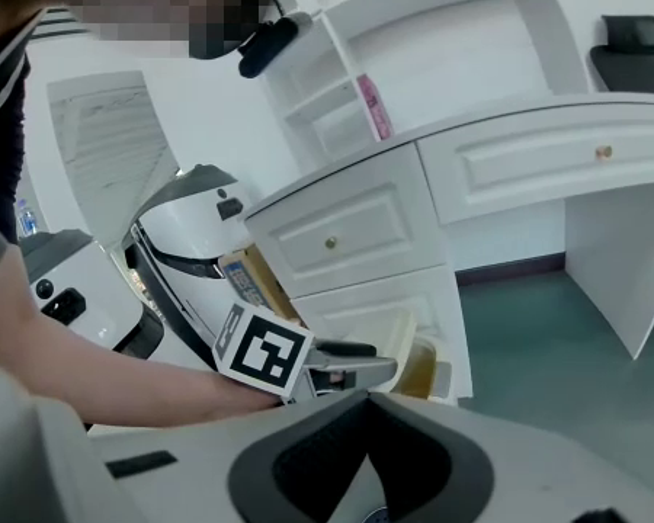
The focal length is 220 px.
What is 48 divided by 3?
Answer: 16
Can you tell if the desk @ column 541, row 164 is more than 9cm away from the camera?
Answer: yep
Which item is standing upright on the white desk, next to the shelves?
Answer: A pink item
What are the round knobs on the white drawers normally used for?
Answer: Pulling the drawers open
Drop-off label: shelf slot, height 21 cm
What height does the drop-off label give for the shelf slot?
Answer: 21 cm
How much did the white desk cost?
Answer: Can't tell from the photo
